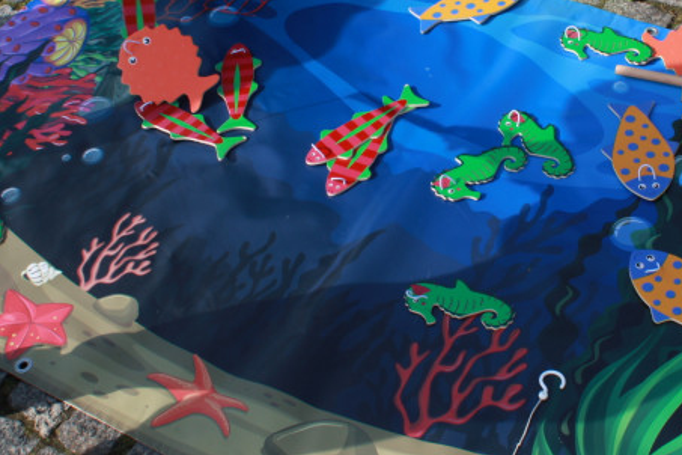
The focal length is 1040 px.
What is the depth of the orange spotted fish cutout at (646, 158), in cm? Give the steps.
Opposite edges: (617, 127), (668, 186)
Real size ~ 21.0 cm
Size in the image = sqrt((668 - 617)**2 + (186 - 127)**2) = 78 px
Distance = focal length * real size / size in the image = 1040 * 21.0 / 78 = 280.0 cm
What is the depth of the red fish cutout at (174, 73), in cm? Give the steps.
Opposite edges: (121, 75), (218, 75)
Real size ~ 28.9 cm
Size in the image = 218 - 121 = 97 px
Distance = focal length * real size / size in the image = 1040 * 28.9 / 97 = 309.9 cm
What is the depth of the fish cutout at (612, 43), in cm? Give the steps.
Opposite edges: (559, 41), (654, 51)
Real size ~ 28.3 cm
Size in the image = sqrt((654 - 559)**2 + (51 - 41)**2) = 96 px
Distance = focal length * real size / size in the image = 1040 * 28.3 / 96 = 306.6 cm
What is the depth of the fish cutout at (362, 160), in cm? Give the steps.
Opposite edges: (388, 124), (328, 196)
Real size ~ 25.9 cm
Size in the image = sqrt((388 - 328)**2 + (196 - 124)**2) = 94 px
Distance = focal length * real size / size in the image = 1040 * 25.9 / 94 = 286.6 cm
